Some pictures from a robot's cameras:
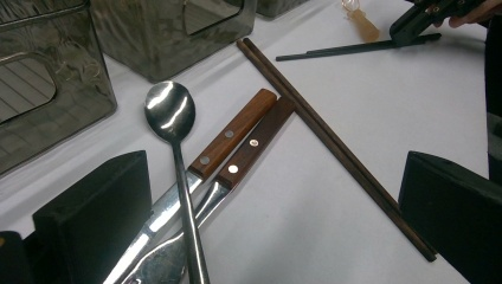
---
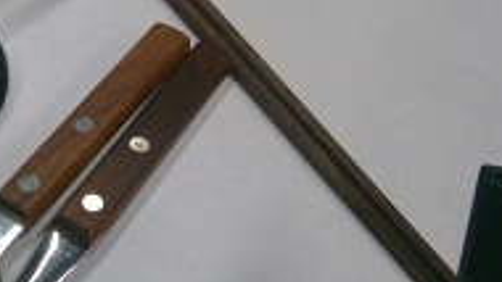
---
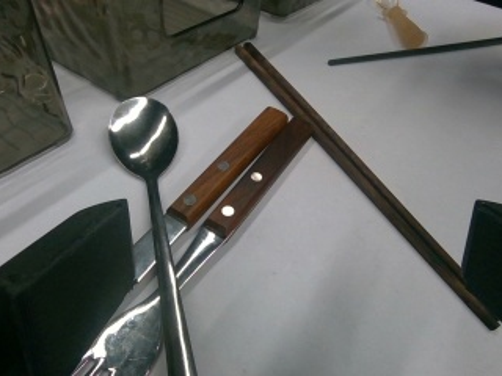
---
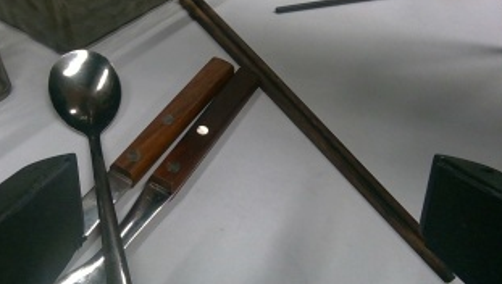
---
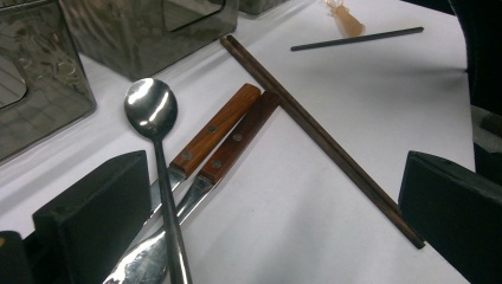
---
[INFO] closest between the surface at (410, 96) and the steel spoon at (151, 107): the steel spoon at (151, 107)
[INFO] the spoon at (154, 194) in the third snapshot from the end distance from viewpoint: 16.5cm
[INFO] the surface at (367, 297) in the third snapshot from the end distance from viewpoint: 14.7cm
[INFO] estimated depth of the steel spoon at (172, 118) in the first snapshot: 18.3cm
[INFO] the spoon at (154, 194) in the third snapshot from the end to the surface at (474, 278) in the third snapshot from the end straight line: 13.4cm
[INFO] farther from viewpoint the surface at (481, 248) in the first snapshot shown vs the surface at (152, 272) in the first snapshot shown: the surface at (152, 272) in the first snapshot shown
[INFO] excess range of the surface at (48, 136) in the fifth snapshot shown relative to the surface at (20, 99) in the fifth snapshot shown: 2.4cm
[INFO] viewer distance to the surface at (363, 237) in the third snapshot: 16.8cm
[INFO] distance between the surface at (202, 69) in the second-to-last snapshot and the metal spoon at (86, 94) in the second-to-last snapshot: 6.6cm
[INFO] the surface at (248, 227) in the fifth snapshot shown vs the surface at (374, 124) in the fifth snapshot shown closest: the surface at (248, 227) in the fifth snapshot shown
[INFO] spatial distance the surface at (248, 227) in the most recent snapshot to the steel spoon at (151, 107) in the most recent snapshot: 10.6cm
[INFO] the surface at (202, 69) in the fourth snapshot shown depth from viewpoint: 20.1cm
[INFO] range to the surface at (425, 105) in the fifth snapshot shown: 24.7cm
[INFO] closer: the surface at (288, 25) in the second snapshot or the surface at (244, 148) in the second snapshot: the surface at (244, 148) in the second snapshot
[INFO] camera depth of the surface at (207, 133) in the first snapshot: 19.0cm
